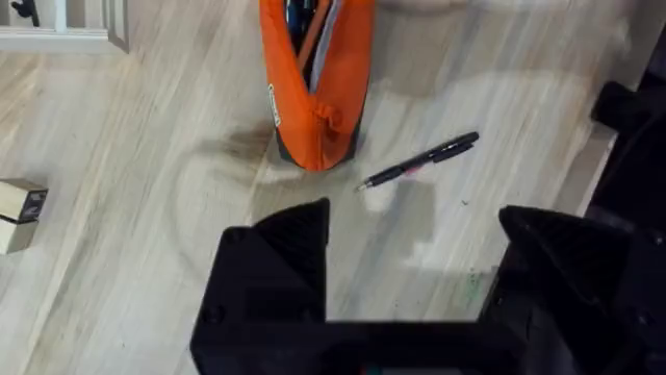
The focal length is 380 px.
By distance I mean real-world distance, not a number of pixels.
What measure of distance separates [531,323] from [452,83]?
27.0 cm

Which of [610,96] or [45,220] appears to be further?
[610,96]

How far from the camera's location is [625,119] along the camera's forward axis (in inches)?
16.17

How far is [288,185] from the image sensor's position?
39.8cm

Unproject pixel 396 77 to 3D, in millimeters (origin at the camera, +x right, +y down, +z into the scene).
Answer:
(72, -121, 405)

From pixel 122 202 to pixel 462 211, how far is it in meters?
0.36

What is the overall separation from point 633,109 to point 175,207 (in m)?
0.49

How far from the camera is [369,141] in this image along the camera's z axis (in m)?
0.41

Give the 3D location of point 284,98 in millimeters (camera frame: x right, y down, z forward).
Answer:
(-38, -79, 322)

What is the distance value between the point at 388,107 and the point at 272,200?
0.519ft

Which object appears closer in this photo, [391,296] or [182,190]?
[182,190]

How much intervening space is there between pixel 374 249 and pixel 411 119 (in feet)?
0.48

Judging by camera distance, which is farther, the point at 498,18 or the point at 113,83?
the point at 498,18

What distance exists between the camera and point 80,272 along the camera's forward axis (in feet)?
1.25

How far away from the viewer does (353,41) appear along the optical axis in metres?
0.34

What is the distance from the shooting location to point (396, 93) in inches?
15.96

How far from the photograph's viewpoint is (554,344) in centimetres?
40.4

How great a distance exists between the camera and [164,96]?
1.253 feet

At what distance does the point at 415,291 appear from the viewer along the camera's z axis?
418 millimetres

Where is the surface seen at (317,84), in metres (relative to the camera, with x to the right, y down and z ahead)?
(-0.010, -0.087, 0.310)

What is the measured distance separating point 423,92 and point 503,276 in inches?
8.67
